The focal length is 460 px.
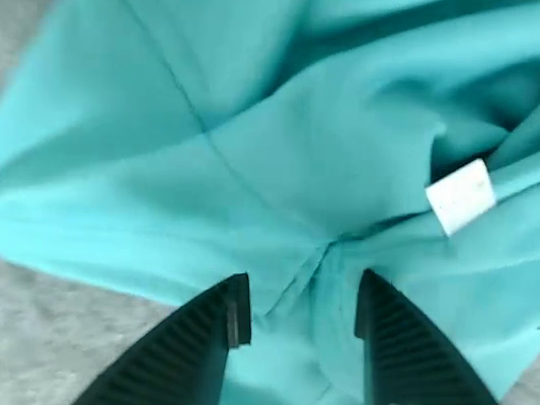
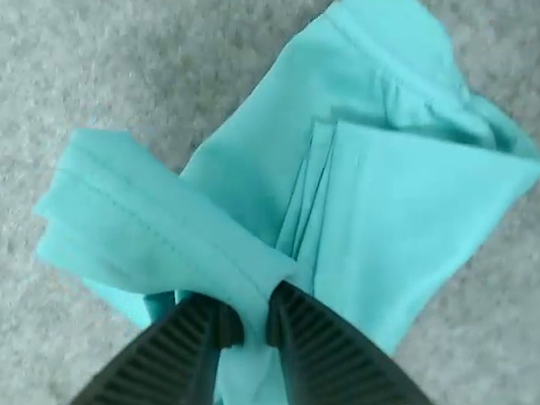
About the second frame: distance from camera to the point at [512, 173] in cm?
~18.0 centimeters.
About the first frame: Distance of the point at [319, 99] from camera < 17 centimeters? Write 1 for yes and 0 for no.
1
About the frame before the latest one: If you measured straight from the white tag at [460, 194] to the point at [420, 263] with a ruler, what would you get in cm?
~2.3 centimeters.
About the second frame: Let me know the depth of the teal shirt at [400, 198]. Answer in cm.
~18.9 centimeters.
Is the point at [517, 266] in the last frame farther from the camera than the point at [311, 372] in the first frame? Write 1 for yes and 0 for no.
1
